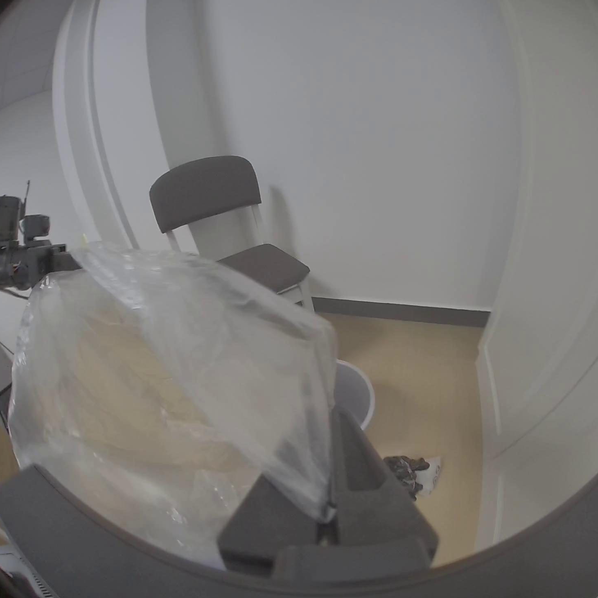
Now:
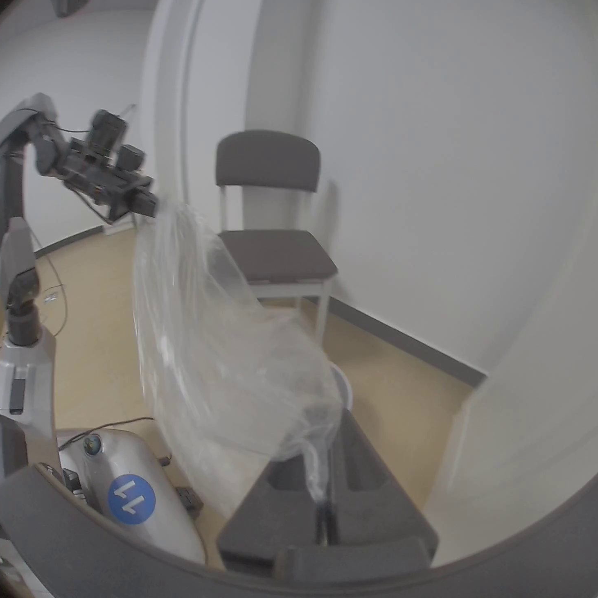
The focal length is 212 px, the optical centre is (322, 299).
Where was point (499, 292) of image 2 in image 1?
[470, 229]
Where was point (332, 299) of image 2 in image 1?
[314, 299]
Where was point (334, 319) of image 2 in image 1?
[324, 317]
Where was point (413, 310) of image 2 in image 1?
[396, 278]
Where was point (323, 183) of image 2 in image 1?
[265, 192]
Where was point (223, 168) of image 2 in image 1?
[163, 213]
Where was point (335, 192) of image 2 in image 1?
[280, 196]
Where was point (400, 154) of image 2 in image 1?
[327, 136]
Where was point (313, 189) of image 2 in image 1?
[258, 200]
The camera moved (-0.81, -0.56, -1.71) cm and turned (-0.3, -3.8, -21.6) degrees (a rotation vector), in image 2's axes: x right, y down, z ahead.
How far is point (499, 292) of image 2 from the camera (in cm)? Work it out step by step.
Match in image 1: (470, 229)
Lens distortion: too large to triangulate
Depth ≈ 62.1 cm
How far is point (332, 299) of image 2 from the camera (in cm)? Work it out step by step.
Match in image 1: (314, 299)
Lens distortion: small
Corrected for the turn = (314, 299) rotated by (0.3, 3.8, 21.6) degrees = (329, 298)
Shift in x = 329 - 332 = -3 px, too small to triangulate
Depth ≈ 109.9 cm
